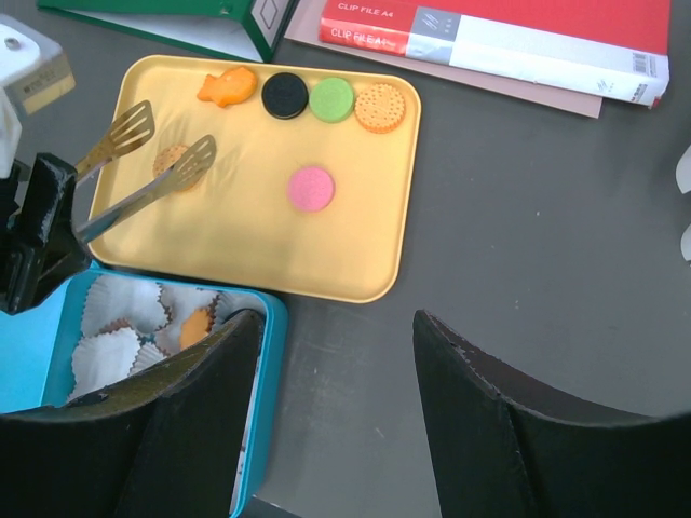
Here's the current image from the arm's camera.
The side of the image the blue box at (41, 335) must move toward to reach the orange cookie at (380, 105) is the right.
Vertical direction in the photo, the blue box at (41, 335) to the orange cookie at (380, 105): up.
